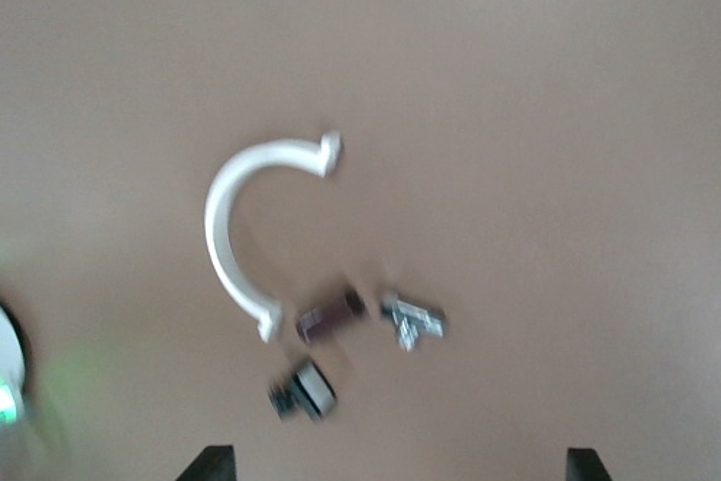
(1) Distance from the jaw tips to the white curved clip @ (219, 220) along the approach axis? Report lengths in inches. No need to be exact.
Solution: approximately 14 in
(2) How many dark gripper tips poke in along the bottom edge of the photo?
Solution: two
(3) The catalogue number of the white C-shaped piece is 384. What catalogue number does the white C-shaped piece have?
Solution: 384
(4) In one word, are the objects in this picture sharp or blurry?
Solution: blurry
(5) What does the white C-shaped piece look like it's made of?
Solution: white plastic
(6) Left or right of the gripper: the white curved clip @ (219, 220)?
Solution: left
